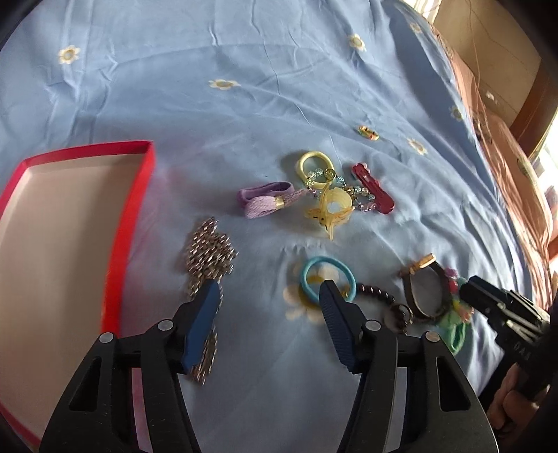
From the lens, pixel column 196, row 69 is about two hundred seventy-two millimetres away.
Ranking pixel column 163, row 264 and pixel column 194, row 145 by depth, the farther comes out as pixel column 194, row 145.
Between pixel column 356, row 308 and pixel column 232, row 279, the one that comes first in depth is pixel column 356, row 308.
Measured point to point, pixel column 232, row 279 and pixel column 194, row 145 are one hundred thirty-eight millimetres apart.
